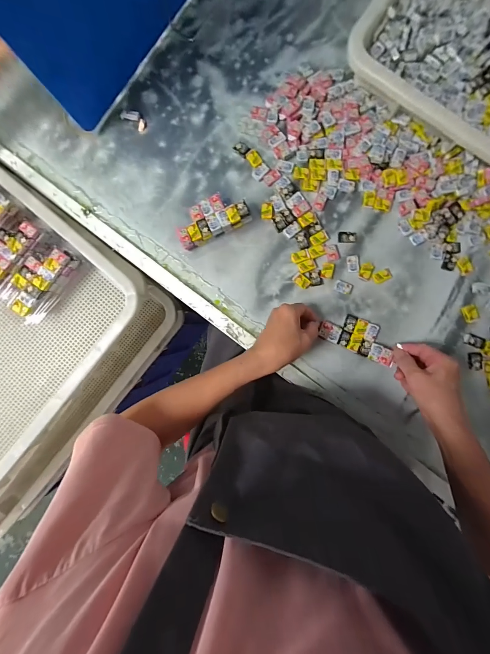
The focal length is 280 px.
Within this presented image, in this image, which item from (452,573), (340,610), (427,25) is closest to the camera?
(340,610)

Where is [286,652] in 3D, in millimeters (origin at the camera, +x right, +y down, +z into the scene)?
(23, 182, 170)

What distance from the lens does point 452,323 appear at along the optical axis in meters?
0.44

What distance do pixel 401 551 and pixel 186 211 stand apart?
0.49m

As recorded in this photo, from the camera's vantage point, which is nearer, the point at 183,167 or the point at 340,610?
the point at 340,610

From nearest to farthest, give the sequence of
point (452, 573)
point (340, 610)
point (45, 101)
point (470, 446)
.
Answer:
point (340, 610), point (452, 573), point (470, 446), point (45, 101)

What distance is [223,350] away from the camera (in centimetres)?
55.5

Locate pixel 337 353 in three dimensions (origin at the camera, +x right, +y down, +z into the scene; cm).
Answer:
(15.1, 4.2, 45.9)

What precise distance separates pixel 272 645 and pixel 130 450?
0.18 m

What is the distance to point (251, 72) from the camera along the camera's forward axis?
1.498 ft

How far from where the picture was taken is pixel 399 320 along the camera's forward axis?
0.45m

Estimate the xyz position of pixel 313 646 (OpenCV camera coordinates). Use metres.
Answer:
(0.040, 0.185, 0.176)

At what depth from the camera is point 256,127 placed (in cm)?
45.7

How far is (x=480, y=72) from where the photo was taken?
399mm

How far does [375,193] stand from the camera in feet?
1.43

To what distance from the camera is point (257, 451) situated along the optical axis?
0.27 meters

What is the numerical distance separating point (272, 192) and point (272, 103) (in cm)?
14.6

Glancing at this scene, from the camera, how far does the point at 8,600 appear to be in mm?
176

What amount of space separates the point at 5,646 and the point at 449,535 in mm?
325

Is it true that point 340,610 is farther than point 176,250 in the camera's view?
No

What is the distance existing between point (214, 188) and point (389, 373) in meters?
0.42

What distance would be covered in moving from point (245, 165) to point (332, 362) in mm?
357
